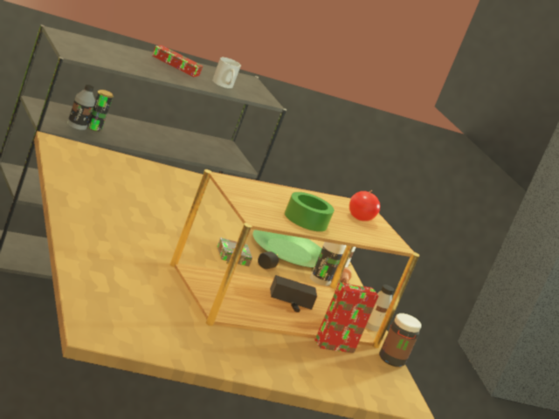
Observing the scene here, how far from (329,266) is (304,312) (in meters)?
0.234

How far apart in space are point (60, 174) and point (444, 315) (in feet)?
8.322

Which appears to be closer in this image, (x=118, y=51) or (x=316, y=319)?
(x=316, y=319)

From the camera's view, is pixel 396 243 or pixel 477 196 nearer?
pixel 396 243

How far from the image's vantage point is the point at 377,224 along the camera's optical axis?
351.7 centimetres

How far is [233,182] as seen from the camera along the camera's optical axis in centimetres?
342.1

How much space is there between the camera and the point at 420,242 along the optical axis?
6636mm

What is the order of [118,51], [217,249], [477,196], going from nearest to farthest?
[217,249]
[118,51]
[477,196]

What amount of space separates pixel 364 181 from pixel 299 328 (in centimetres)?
377.2

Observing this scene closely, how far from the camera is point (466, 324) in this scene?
18.647ft

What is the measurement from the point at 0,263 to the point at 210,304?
1.710 metres

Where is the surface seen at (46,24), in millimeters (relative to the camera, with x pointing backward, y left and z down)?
(-7637, 1234, -984)

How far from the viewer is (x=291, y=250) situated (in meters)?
3.867

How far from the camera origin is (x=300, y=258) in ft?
12.595

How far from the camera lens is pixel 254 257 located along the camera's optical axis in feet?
12.300

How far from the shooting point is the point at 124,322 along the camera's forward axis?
315.2cm

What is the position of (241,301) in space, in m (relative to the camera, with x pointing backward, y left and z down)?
(-3.449, 0.091, 0.221)
